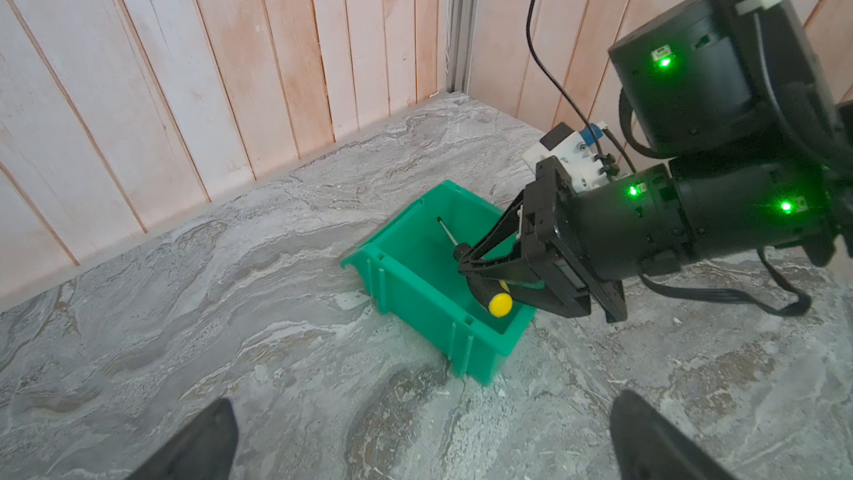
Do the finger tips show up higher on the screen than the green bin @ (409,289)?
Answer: No
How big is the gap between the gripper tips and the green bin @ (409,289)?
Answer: Around 8.3 inches
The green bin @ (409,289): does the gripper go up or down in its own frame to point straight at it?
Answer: Down
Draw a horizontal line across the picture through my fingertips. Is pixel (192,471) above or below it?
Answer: Below
